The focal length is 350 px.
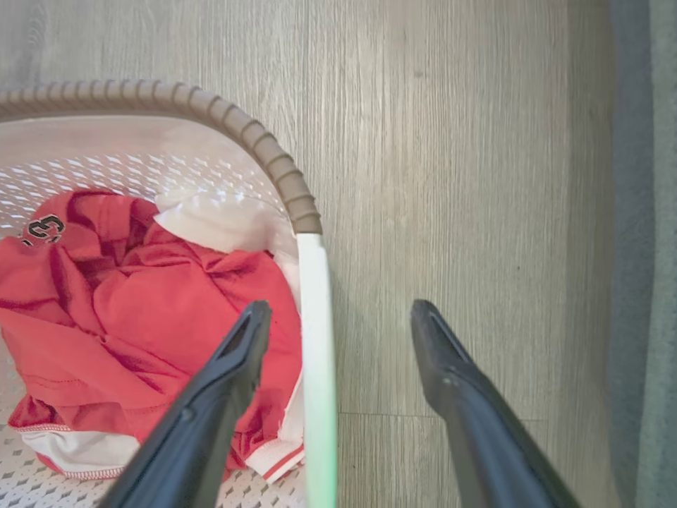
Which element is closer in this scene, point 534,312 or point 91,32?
point 534,312

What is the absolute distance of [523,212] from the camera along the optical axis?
269 millimetres

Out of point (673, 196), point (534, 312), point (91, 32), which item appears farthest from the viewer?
point (91, 32)

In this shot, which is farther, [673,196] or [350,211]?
[350,211]

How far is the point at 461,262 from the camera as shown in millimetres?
275

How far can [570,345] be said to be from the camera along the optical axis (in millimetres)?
267

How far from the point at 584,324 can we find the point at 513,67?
208 mm

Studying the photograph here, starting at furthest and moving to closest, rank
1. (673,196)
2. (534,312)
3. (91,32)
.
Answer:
(91,32) → (534,312) → (673,196)

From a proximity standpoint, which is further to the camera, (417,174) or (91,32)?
(91,32)

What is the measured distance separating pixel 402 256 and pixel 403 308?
4.2 cm

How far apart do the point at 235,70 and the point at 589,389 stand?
15.42 inches

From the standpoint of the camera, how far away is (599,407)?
266 mm

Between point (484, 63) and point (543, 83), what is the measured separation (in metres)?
0.048

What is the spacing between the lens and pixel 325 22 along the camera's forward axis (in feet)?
0.961

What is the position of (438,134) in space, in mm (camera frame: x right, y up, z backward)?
(80, 96, -277)

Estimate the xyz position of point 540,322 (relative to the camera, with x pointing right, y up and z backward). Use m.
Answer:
(0.157, -0.053, -0.269)

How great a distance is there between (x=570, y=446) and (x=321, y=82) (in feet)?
1.165

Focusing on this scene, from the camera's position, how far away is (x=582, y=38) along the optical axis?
26.4cm

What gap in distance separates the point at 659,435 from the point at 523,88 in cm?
24.6

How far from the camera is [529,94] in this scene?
0.269 m

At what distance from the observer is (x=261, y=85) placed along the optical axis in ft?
0.973

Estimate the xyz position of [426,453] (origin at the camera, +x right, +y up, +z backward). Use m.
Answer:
(0.071, -0.161, -0.280)

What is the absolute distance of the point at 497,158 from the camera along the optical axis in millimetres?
272
